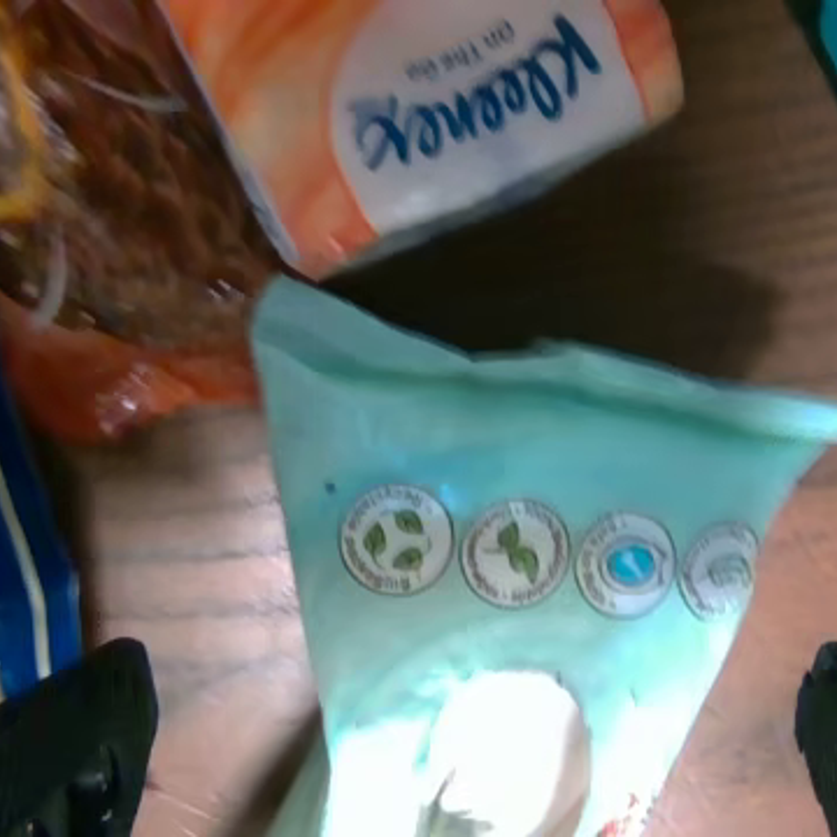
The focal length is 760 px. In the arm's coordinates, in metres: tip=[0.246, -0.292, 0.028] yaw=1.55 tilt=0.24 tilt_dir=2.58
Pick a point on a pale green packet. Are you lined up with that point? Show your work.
Pale green packet: at (531, 496)
Where the gripper would land: (463, 674)
Offset right in the image ~ 0.009 m
Offset up in the image ~ 0.023 m
Image right, in the arm's axes = (cos(yaw), sin(yaw)) = (cos(1.55), sin(1.55)) = (0.021, 1.000)
Image up, in the arm's axes = (-sin(yaw), cos(yaw)) = (-1.000, 0.021)
Move = offset right * image right + offset up * image up = 0.009 * (0.021, 1.000) + 0.023 * (-1.000, 0.021) = (-0.023, 0.009) m
Target = tip + move = (0.246, -0.292) + (-0.023, 0.009) = (0.223, -0.283) m
Distance to move = sqrt((-0.023)**2 + 0.009**2) = 0.025 m
Lined up (within 0.02 m)? 0.025 >= 0.02, so no
